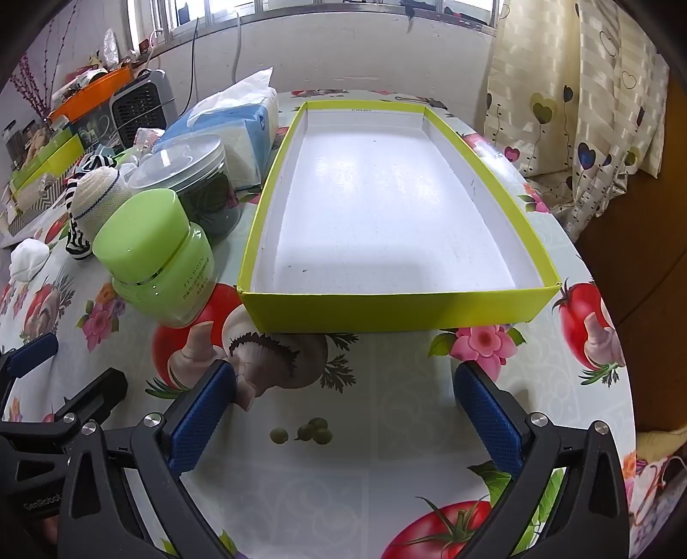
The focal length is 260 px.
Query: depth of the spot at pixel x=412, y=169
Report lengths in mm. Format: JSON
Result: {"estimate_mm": 210}
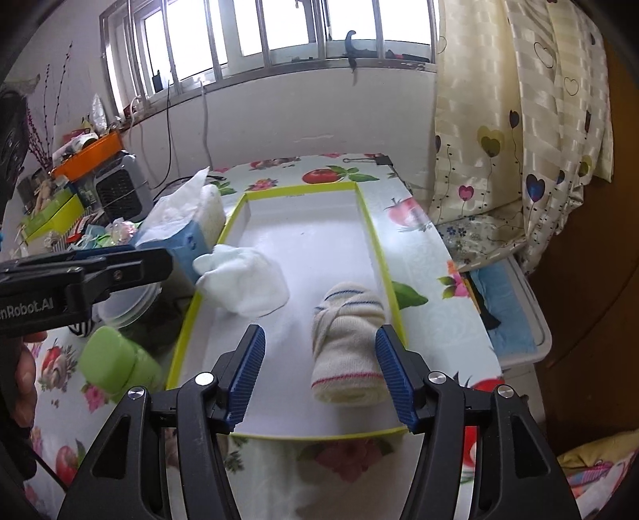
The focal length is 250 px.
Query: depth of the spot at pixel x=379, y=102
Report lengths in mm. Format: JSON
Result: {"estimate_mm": 484}
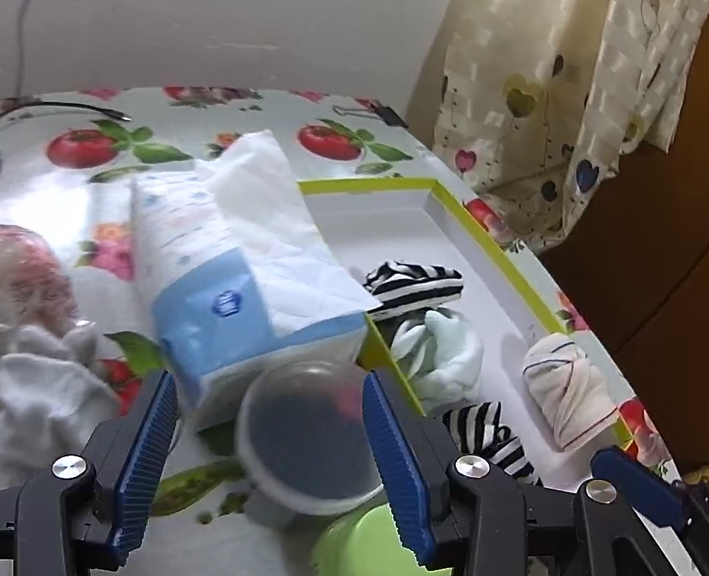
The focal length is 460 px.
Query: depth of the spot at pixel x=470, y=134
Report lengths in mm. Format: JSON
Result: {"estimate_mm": 729}
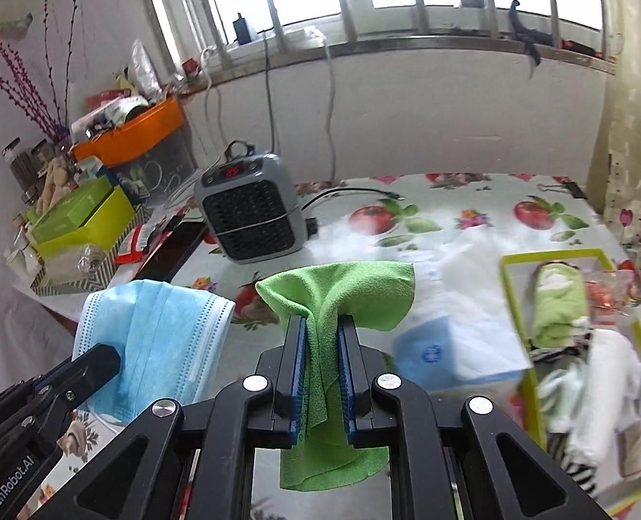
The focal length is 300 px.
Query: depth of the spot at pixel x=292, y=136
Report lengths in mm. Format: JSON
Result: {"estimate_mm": 608}
